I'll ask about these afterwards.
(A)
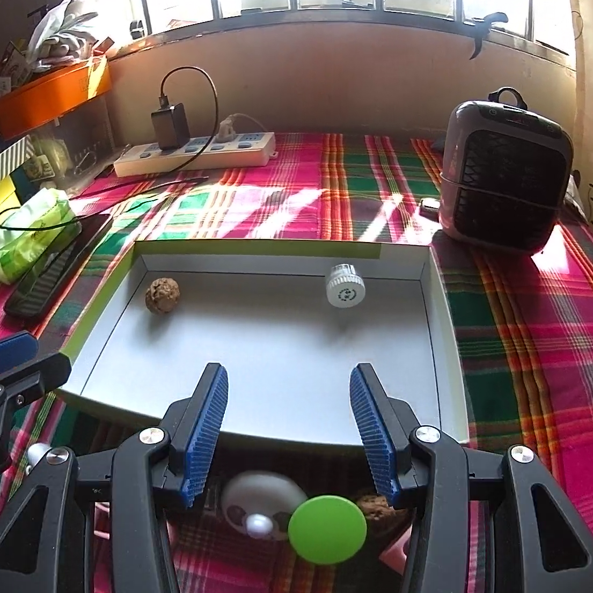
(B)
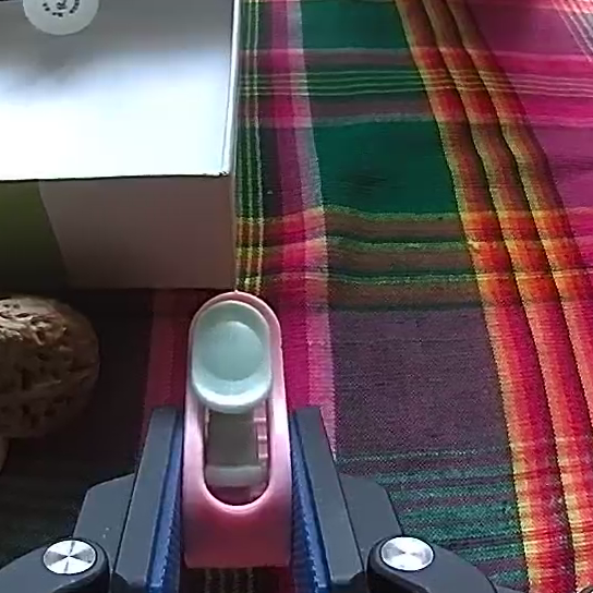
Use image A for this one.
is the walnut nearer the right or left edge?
left
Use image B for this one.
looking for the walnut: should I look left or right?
left
